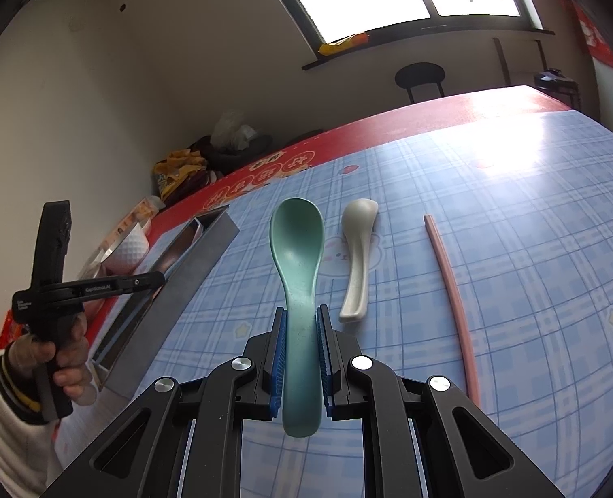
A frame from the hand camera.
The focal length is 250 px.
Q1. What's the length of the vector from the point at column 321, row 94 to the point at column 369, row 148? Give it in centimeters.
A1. 92.7 cm.

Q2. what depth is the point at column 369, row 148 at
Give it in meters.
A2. 0.360 m.

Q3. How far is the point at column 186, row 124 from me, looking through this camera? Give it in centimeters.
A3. 124.3 cm.

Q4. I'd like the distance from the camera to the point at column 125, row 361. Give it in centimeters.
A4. 18.8 cm.

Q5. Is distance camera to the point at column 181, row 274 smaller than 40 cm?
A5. Yes.

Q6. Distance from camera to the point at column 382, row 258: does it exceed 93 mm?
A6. Yes.

